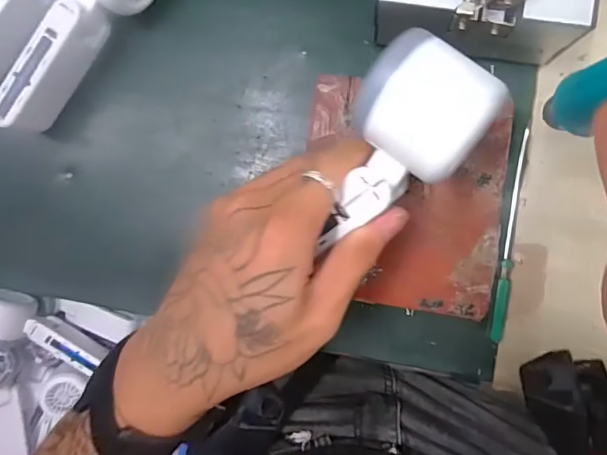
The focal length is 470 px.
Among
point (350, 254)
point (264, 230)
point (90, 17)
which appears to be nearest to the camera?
point (264, 230)

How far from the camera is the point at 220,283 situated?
0.710ft

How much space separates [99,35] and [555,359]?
0.370 metres

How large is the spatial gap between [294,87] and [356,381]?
297 mm

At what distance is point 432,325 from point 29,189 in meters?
0.324

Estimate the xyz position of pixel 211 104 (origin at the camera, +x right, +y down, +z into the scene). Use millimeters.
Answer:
(-70, -96, 355)

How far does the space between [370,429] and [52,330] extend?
0.416 m

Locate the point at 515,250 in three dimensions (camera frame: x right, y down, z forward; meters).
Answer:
(0.151, 0.016, 0.326)

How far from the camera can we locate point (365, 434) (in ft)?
1.450

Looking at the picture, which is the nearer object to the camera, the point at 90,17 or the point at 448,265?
the point at 448,265

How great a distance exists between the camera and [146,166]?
0.370 metres

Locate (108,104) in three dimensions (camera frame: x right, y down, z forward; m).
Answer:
(-0.151, -0.098, 0.368)

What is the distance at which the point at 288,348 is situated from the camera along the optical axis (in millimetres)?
224

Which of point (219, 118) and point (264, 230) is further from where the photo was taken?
point (219, 118)

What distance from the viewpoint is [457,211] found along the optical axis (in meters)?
0.294

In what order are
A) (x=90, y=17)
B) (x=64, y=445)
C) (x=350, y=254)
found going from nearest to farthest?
(x=350, y=254), (x=64, y=445), (x=90, y=17)

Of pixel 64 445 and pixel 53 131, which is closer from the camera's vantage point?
pixel 64 445

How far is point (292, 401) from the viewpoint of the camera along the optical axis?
469mm

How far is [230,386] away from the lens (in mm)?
229

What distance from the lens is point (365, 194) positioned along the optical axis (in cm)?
22.6

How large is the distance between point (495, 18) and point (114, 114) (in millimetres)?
285

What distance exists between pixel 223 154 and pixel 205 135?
0.021m

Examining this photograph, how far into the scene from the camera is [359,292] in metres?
0.302
